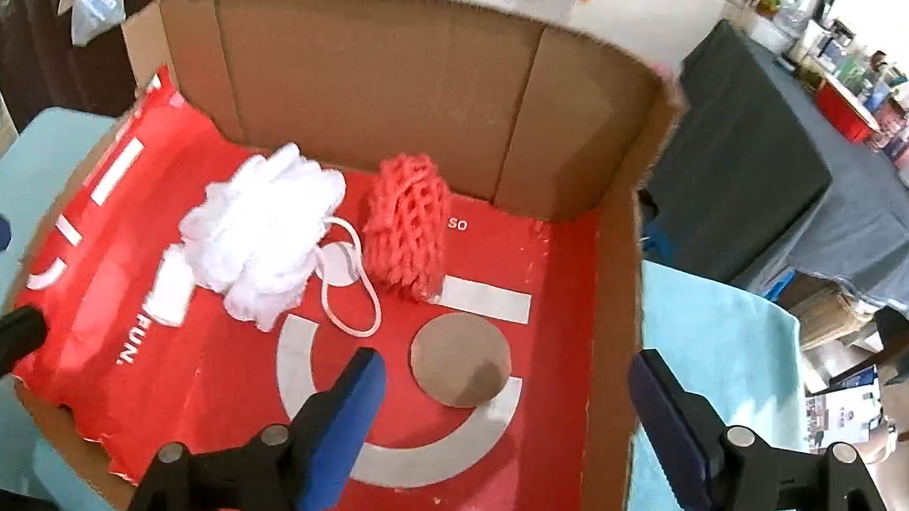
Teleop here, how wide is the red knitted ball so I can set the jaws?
Roughly 4.3 cm.
